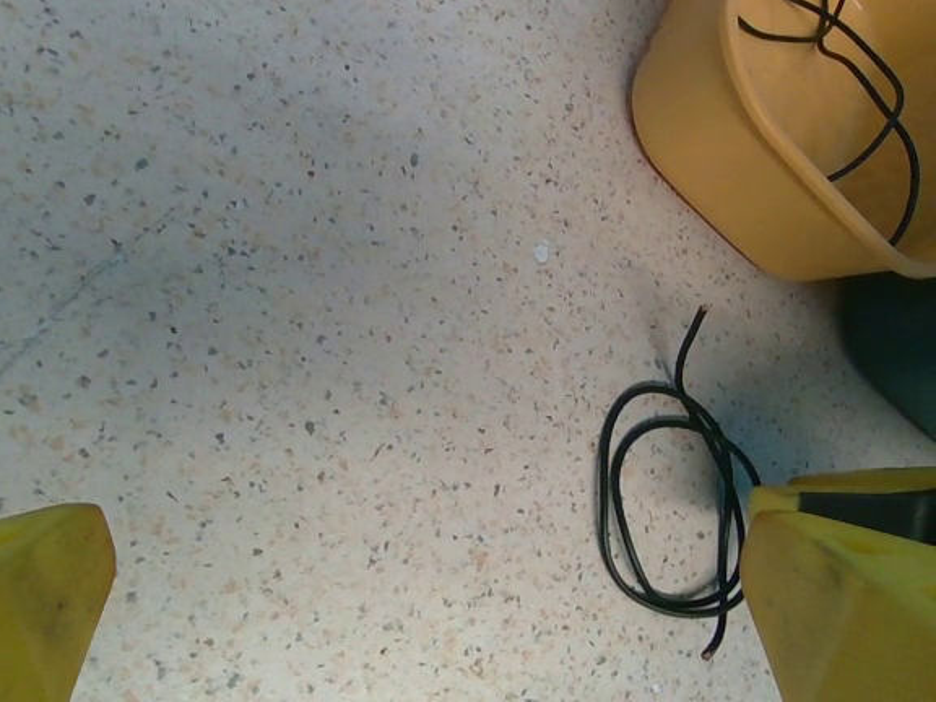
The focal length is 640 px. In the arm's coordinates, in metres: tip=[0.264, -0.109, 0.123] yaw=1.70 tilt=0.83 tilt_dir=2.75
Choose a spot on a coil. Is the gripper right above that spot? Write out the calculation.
Coil: at (675, 483)
Where the gripper would land: (250, 496)
Gap right in the picture ≈ 0.176 m
Gap up in the picture ≈ 0.000 m
Picture right, in the arm's axes = (cos(yaw), sin(yaw)) = (cos(1.70), sin(1.70)) = (-0.129, 0.992)
Picture up, in the arm's axes = (-sin(yaw), cos(yaw)) = (-0.992, -0.129)
Move = gap right × picture right + gap up × picture up = 0.176 × (-0.129, 0.992) + 0.000 × (-0.992, -0.129) = (-0.023, 0.175) m
New position = tip + move = (0.264, -0.109) + (-0.023, 0.175) = (0.241, 0.066) m
Length of the move = √((-0.023)² + 0.175²) = 0.177 m
Lined up (within 0.02 m)? 0.177 ≥ 0.02, so no
